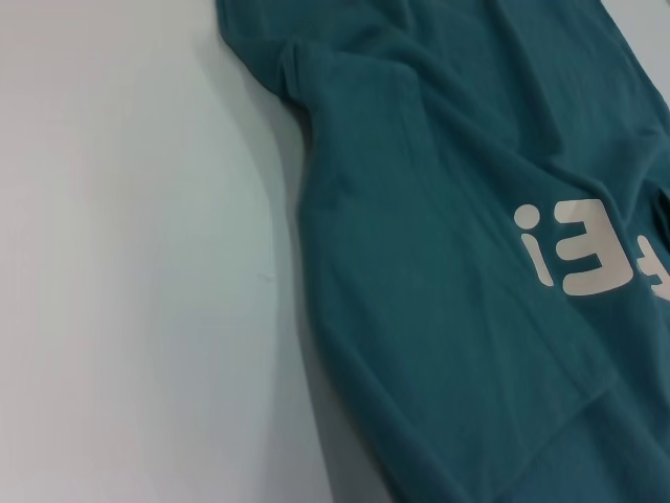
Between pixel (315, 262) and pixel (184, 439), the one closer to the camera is pixel (184, 439).
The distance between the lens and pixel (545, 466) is 26.1 centimetres.
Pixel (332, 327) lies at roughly 23.4 centimetres from the camera.
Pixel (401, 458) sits 21.9 centimetres from the camera.
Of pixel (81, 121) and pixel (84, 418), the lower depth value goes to pixel (84, 418).
